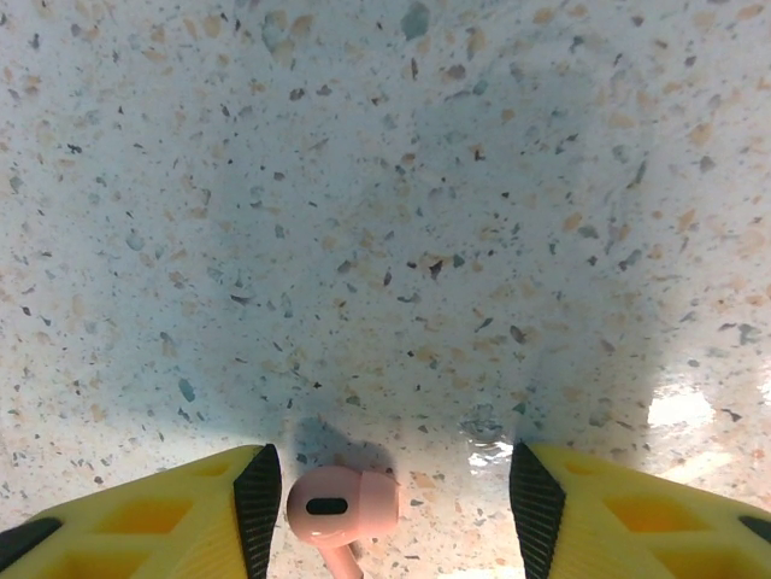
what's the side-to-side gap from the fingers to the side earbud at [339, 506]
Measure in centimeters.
1.1 cm left, more or less.

